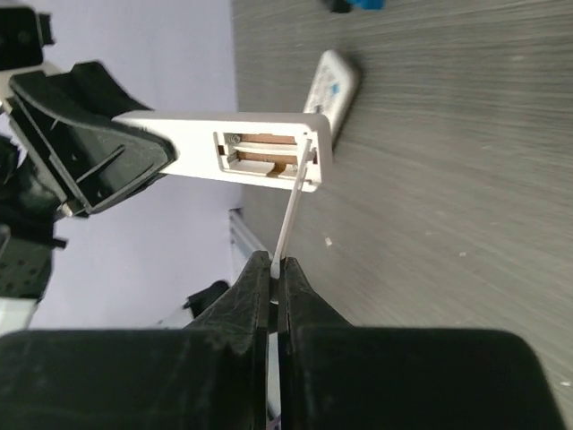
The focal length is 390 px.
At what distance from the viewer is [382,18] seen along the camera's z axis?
1.020 feet

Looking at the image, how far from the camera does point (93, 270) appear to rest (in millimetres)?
766

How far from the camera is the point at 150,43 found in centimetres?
66.1

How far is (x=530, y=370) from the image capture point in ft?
0.106

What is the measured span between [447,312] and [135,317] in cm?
72.0

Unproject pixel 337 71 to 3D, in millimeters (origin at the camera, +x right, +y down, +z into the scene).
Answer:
(45, -128, 344)

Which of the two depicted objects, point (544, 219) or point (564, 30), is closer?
point (564, 30)

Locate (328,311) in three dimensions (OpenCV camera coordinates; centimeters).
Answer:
(0.9, 2.2, 8.8)

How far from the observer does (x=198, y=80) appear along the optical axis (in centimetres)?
71.6

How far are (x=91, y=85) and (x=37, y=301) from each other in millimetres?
228

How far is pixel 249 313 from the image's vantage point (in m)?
0.086

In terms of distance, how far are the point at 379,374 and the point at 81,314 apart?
0.890 metres

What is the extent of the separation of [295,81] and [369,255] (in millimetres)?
229

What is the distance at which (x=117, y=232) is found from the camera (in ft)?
2.499

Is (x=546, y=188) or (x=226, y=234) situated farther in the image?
(x=226, y=234)

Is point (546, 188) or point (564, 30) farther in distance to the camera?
point (546, 188)

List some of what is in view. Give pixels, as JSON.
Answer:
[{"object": "thin cover", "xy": [290, 210]}]

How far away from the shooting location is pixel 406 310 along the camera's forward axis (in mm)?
348
